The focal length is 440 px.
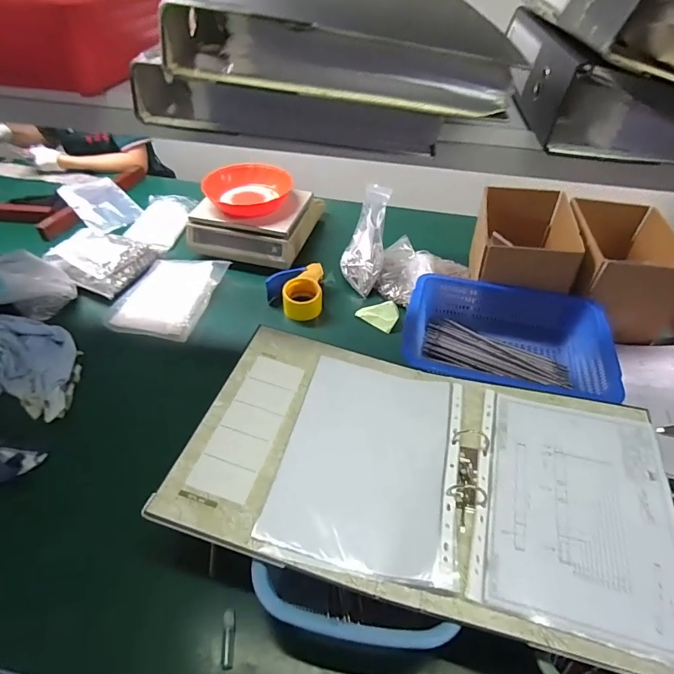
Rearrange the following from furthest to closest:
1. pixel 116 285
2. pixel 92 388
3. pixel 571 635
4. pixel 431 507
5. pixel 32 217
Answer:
pixel 32 217, pixel 116 285, pixel 92 388, pixel 431 507, pixel 571 635

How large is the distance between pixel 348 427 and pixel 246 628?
27.5 cm

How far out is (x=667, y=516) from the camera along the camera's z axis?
523 mm

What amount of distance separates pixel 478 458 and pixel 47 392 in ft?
2.271

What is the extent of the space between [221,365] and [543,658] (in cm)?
79.0

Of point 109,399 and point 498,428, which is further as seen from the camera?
point 109,399

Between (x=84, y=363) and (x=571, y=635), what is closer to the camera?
(x=571, y=635)

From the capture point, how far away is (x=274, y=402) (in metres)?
0.652

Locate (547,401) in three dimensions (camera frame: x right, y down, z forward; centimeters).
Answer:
(31.5, 9.7, 65.3)

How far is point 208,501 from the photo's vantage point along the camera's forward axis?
0.529 meters

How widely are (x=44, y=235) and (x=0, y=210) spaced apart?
0.531ft

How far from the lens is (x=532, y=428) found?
617mm

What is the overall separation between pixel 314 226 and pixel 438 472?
782 mm

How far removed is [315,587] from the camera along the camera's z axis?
0.542 m

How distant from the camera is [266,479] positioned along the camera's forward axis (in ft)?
1.840

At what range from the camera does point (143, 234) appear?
3.590ft

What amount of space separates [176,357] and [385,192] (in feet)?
1.855

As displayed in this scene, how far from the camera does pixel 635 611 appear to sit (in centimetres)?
45.2

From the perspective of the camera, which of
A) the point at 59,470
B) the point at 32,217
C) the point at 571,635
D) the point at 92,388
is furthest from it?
the point at 32,217

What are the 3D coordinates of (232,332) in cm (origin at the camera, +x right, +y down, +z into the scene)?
(-23.6, -1.0, 99.0)

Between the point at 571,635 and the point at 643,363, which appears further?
the point at 643,363

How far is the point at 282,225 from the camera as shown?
1.003m

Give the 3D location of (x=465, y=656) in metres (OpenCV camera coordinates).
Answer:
(0.161, 0.400, 0.546)
